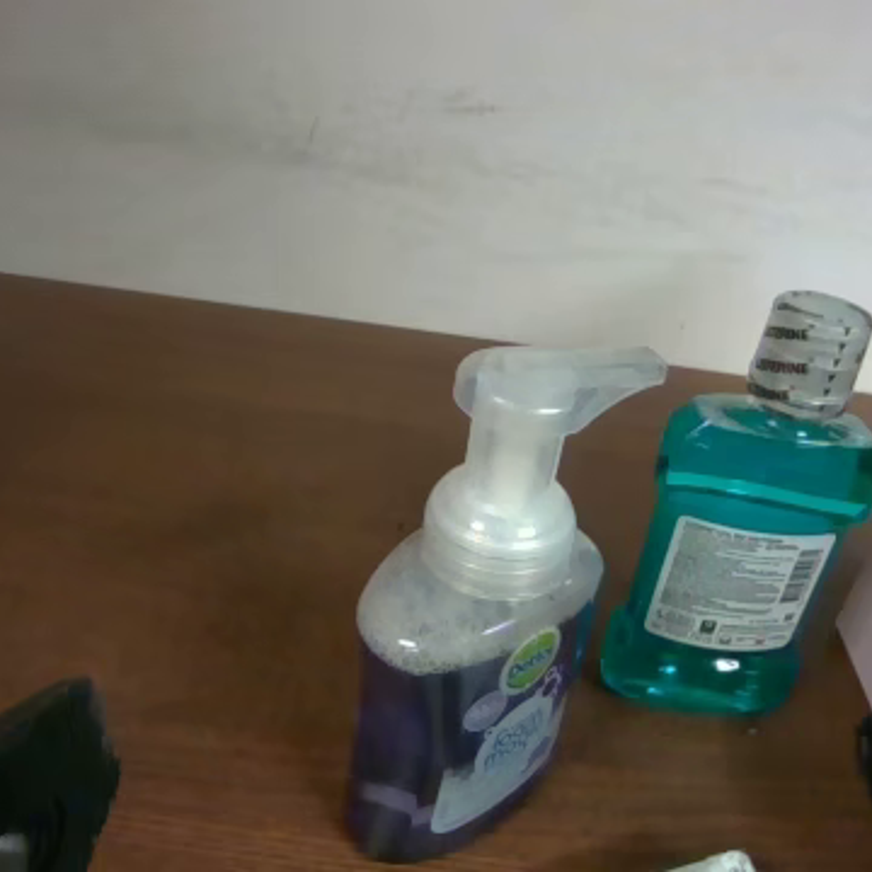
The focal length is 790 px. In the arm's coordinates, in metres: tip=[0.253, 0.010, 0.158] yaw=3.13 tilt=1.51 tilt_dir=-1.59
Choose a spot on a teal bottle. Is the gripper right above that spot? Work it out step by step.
Teal bottle: pixel (749, 558)
Spot straight below the gripper: below the picture
Offset right in the picture ≈ 0.101 m
Offset up in the picture ≈ 0.153 m
Picture right, in the arm's axes = (cos(yaw), sin(yaw)) = (cos(3.13), sin(3.13)) = (-1.000, 0.012)
Picture up, in the arm's axes = (-sin(yaw), cos(yaw)) = (-0.012, -1.000)
Move = offset right × picture right + offset up × picture up = 0.101 × (-1.000, 0.012) + 0.153 × (-0.012, -1.000) = (-0.103, -0.152) m
Target = tip + move = (0.253, 0.010) + (-0.103, -0.152) = (0.150, -0.142) m
Distance to move = √((-0.103)² + (-0.152)²) = 0.184 m
Lined up (within 0.02 m)? 0.184 ≥ 0.02, so no
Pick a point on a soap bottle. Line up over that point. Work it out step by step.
Soap bottle: pixel (471, 655)
Spot straight below the gripper: below the picture
Offset right in the picture ≈ 0.005 m
Offset up in the picture ≈ 0.084 m
Picture right, in the arm's axes = (cos(yaw), sin(yaw)) = (cos(3.13), sin(3.13)) = (-1.000, 0.012)
Picture up, in the arm's axes = (-sin(yaw), cos(yaw)) = (-0.012, -1.000)
Move = offset right × picture right + offset up × picture up = 0.005 × (-1.000, 0.012) + 0.084 × (-0.012, -1.000) = (-0.006, -0.084) m
Target = tip + move = (0.253, 0.010) + (-0.006, -0.084) = (0.247, -0.074) m
Distance to move = √((-0.006)² + (-0.084)²) = 0.084 m
Already lined up (within 0.02 m)? 0.084 ≥ 0.02, so no
